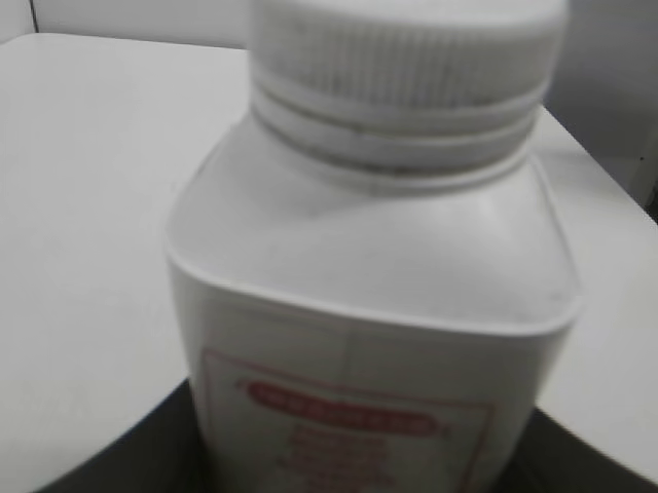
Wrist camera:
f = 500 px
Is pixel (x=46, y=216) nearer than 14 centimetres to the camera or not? No.
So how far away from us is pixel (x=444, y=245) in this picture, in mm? 216 millimetres.
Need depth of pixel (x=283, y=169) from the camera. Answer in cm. 25.8 centimetres.
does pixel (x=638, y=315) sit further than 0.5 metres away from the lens No.
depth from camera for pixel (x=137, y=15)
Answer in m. 0.598 metres.
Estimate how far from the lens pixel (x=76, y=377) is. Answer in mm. 201 millimetres.
